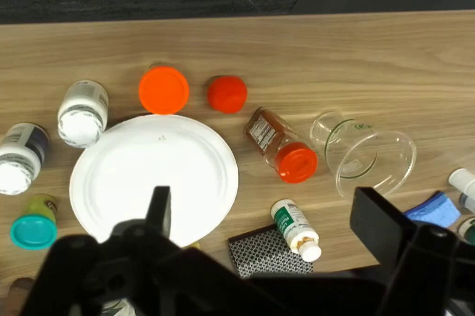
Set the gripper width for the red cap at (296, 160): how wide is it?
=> 4.2 centimetres
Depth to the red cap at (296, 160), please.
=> 35.3 centimetres
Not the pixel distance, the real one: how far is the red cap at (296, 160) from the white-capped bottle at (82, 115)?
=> 21.6 centimetres
